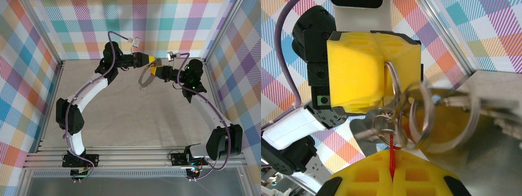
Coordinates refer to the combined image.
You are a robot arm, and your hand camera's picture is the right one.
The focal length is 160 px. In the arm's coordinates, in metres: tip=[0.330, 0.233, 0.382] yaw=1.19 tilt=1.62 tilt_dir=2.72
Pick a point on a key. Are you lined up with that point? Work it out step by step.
Key: pixel (391, 153)
Where the gripper would land if lowered vertically: (392, 159)
Offset right in the picture ~ 0.008 m
Offset up in the picture ~ -0.010 m (measured parallel to the ground, though from here the point appears above the landing spot)
Picture right, in the arm's axes = (cos(yaw), sin(yaw)) = (cos(1.19), sin(1.19)) = (0.372, 0.928)
Picture up, in the arm's axes = (-sin(yaw), cos(yaw)) = (-0.928, 0.372)
Move = offset right * picture right + offset up * picture up = 0.008 * (0.372, 0.928) + (-0.010) * (-0.928, 0.372) = (0.012, 0.004) m
Goal = tip + move = (0.330, 0.233) + (0.012, 0.004) = (0.342, 0.237) m
Length of the move = sqrt(0.012**2 + 0.004**2) = 0.013 m
Lined up (within 0.02 m)? 0.013 < 0.02, so yes
